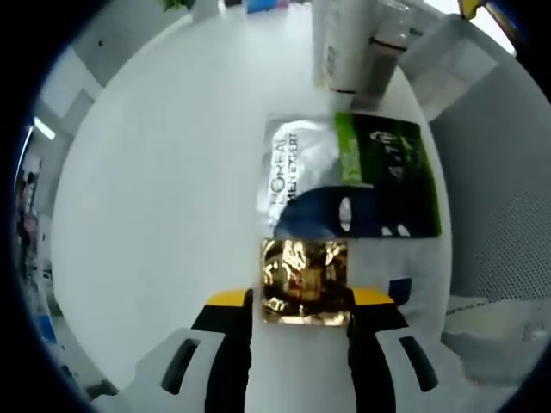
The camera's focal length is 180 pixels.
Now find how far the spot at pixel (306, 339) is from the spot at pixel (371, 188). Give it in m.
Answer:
About 0.127 m
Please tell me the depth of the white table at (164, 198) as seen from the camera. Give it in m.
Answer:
About 0.149 m
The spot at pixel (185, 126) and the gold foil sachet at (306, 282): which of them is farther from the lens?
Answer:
The spot at pixel (185, 126)
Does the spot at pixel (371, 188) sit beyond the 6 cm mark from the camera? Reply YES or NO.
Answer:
YES
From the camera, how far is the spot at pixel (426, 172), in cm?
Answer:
About 13.4 cm
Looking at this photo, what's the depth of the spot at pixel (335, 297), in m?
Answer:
About 0.118 m
